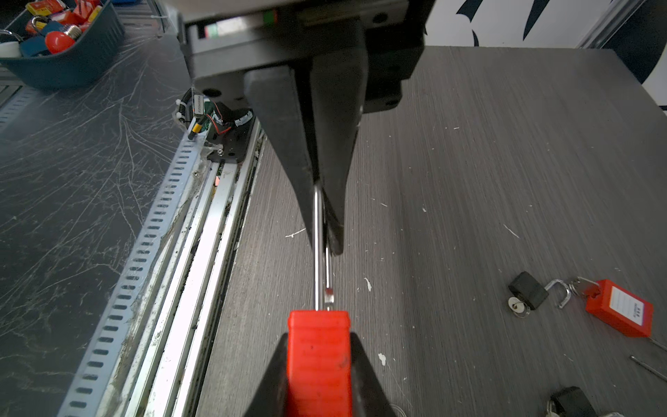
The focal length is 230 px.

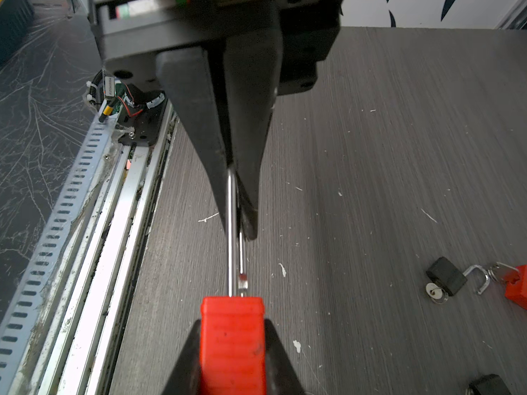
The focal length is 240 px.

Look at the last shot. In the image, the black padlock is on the right.
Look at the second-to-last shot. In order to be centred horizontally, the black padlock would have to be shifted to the left.
